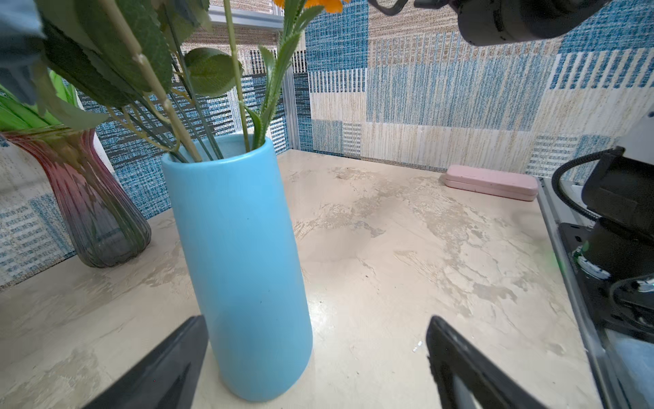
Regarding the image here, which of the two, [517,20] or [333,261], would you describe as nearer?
[517,20]

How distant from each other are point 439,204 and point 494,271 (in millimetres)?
178

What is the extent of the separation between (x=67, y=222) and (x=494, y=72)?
0.857 metres

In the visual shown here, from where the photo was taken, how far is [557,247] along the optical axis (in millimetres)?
354

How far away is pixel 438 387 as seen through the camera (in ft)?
0.296

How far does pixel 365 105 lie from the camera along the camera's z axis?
71.7cm

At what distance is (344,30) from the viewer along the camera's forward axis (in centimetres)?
65.9

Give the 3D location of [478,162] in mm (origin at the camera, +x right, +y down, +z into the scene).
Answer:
(436, -87, 607)

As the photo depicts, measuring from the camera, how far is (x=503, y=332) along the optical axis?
0.836 ft

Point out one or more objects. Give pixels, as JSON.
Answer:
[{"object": "separate red-and-grey glass vase", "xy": [95, 212]}, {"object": "orange bloom", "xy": [313, 2]}]

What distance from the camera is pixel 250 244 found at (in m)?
0.152

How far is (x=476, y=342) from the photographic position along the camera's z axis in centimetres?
24.8

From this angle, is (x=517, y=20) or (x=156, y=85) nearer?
(x=156, y=85)

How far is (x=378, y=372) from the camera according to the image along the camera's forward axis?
0.230 meters

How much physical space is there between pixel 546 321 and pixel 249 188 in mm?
357

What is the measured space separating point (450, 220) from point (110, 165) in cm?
69.6

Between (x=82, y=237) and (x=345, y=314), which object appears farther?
(x=82, y=237)

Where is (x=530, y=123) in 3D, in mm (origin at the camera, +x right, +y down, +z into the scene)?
(492, -157, 519)
